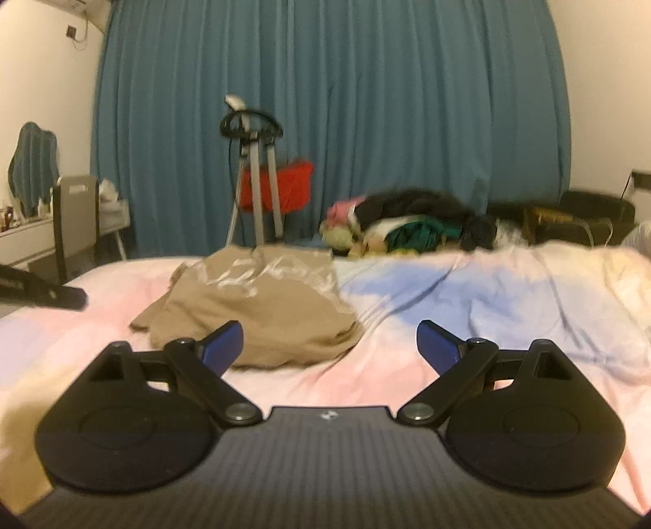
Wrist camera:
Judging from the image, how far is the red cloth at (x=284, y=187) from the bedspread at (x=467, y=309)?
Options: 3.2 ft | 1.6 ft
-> 3.2 ft
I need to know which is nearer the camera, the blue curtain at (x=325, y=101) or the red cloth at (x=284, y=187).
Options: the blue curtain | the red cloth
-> the red cloth
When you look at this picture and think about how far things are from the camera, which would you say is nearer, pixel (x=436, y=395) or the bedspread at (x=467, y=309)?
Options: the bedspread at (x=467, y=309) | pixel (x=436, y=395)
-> pixel (x=436, y=395)
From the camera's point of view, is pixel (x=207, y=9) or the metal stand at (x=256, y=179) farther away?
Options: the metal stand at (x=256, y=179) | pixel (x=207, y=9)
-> pixel (x=207, y=9)
